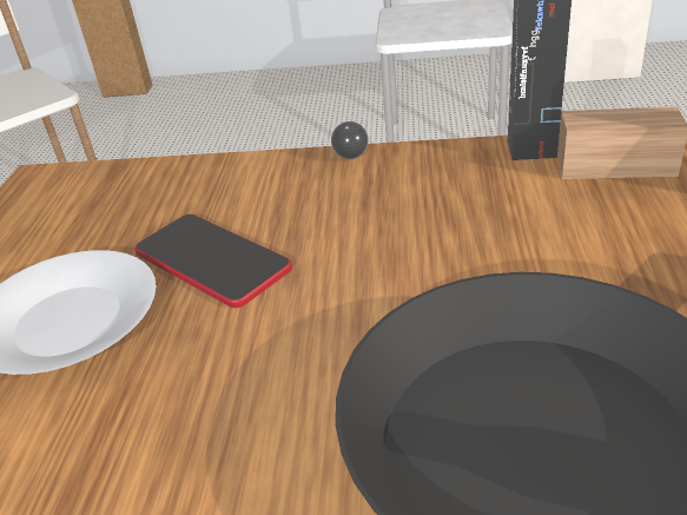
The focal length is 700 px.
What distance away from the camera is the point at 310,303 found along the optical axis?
1.857ft

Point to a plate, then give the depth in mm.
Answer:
[59,312], 581 mm

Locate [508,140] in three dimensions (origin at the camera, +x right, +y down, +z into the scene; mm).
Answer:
(173, -122, 740)

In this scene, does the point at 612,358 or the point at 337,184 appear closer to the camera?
the point at 612,358

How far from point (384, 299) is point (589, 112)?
290 mm

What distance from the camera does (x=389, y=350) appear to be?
1.549 feet

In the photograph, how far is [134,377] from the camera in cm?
51.6

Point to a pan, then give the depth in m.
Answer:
(565,414), 0.446 m

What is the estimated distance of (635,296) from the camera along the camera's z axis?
46.9 centimetres

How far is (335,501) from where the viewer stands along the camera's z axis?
41.5 cm

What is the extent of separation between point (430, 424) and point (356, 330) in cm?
10.9

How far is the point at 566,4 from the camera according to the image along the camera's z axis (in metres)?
0.62

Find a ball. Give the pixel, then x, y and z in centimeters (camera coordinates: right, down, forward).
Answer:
(349, 139), at (0.6, -12.2, 72.8)

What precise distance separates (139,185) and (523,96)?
0.41 meters

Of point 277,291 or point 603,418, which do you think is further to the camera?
point 277,291

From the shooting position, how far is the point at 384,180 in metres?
0.71

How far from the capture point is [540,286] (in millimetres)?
497

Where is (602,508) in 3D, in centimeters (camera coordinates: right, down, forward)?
(14.4, 13.9, 39.1)

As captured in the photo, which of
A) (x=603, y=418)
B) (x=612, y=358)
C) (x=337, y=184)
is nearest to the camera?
(x=603, y=418)

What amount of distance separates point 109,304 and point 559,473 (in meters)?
0.38

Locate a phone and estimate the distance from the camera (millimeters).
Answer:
(213, 259), 614 millimeters
